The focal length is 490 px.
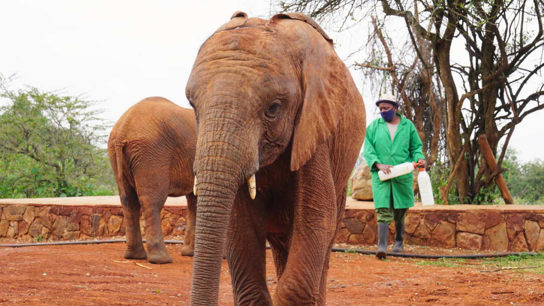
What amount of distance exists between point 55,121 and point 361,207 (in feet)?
37.2

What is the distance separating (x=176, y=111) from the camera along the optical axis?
6.83m

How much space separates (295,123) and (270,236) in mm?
1270

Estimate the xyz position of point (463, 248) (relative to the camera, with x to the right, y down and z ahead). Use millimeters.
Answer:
(3077, 1525, 7938)

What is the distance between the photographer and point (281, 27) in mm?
2729

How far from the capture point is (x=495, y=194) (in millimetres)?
10391

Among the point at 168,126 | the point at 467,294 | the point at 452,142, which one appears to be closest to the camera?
the point at 467,294

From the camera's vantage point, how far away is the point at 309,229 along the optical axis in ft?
9.00

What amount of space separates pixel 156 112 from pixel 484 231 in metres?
5.35

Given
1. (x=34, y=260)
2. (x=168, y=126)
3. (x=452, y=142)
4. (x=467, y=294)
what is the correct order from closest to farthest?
1. (x=467, y=294)
2. (x=34, y=260)
3. (x=168, y=126)
4. (x=452, y=142)

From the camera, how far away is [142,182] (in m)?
6.18

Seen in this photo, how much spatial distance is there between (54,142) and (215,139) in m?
14.7

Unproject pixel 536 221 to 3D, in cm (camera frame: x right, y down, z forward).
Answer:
(410, 106, 768)

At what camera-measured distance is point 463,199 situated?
1029 centimetres

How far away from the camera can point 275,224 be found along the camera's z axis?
324cm

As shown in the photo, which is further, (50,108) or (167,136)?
(50,108)

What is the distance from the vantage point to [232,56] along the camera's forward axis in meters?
2.47

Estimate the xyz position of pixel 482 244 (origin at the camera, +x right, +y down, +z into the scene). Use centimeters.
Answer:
(333, 145, 783)

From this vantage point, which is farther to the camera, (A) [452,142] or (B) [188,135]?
(A) [452,142]

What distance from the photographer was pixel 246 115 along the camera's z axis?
238 cm

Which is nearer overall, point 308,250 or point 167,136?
point 308,250

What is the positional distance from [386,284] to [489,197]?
5.82 metres

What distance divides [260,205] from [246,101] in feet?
2.75
